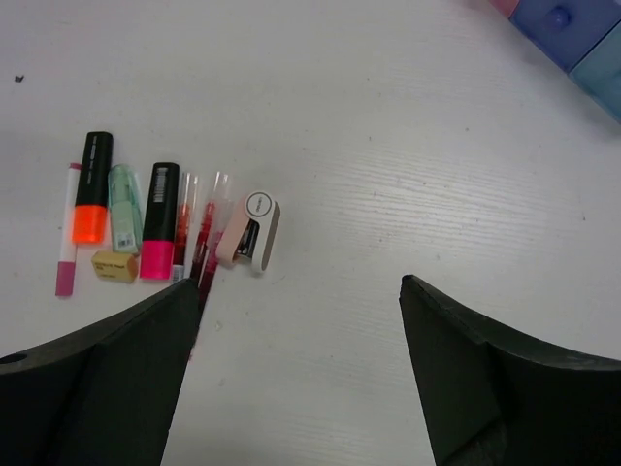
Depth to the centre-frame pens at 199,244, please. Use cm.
Roughly 33.2 cm from the viewpoint.
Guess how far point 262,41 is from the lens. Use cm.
Close to 37.0 cm.
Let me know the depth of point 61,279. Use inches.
Depth: 13.2 in.
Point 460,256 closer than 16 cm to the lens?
no
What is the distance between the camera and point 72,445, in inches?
Somewhere near 2.8 in.
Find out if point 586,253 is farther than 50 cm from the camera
no
